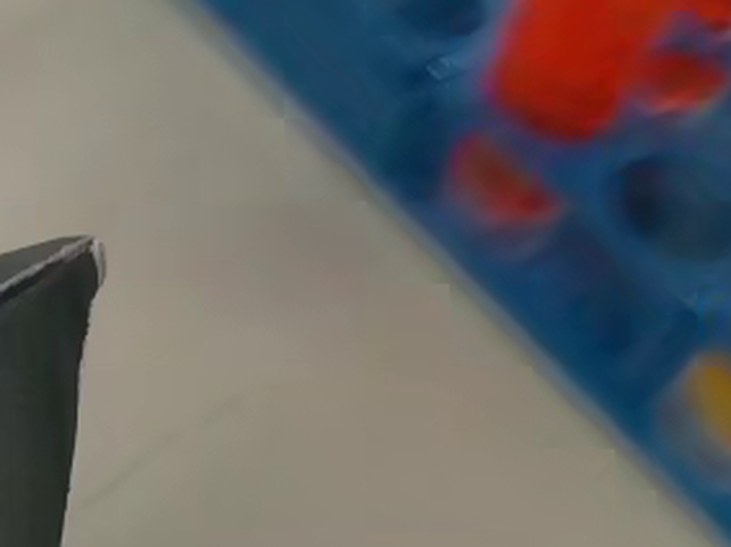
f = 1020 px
The estimated depth of pixel (432,99) from the camera is 9in.
The range from the camera to pixel (595,107) is 8in.
In camera coordinates, pixel (267,171) has a depth of 10in.
Seen from the camera, pixel (9,383) lies at a depth of 3in.
The picture puts pixel (605,143) at a depth of 8in.
Looking through the camera, pixel (667,488) is about 9in away.
In camera coordinates, pixel (605,486) has a depth of 9in.
